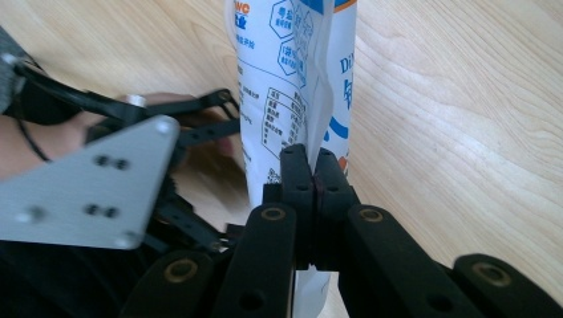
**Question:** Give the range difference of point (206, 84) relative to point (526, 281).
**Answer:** approximately 22.5 cm

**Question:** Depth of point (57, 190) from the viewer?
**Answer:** approximately 12.4 cm

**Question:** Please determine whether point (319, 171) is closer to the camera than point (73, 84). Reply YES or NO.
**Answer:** YES

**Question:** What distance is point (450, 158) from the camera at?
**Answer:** approximately 26.4 cm

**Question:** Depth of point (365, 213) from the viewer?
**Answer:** approximately 7.4 cm

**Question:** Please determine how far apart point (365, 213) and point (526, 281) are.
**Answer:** approximately 3.3 cm

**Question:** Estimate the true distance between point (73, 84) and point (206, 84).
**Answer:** approximately 13.9 cm

